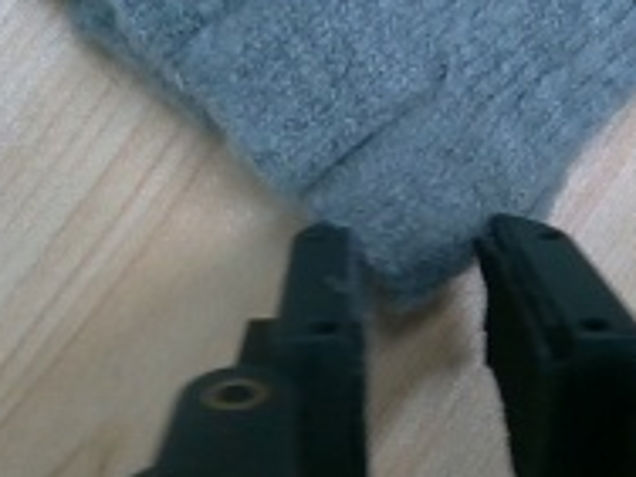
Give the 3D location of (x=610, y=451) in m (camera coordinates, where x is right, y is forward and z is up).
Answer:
(0.032, 0.077, -0.023)

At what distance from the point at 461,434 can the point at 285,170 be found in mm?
49

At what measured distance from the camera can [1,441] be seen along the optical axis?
0.100 metres

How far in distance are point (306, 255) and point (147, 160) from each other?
0.092ft

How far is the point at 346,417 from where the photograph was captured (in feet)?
0.247

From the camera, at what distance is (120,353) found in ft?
0.337

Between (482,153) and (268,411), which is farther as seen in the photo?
(482,153)

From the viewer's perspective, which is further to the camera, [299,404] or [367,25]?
[367,25]

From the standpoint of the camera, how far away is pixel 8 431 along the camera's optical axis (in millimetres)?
100

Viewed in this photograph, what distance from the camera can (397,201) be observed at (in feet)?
0.313

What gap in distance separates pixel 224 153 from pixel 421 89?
3.0cm

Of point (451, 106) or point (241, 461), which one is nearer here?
point (241, 461)

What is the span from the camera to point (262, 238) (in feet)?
0.348

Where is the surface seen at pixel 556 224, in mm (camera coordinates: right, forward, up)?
(38, 115, 2)

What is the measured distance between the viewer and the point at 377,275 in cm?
9.6

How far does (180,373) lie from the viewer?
104mm

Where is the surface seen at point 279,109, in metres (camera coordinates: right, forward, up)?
(-0.005, 0.104, 0.018)

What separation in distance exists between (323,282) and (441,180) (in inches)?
0.95

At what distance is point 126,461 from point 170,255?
0.030 meters

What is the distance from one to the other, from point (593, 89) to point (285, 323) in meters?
0.067

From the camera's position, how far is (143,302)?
103mm
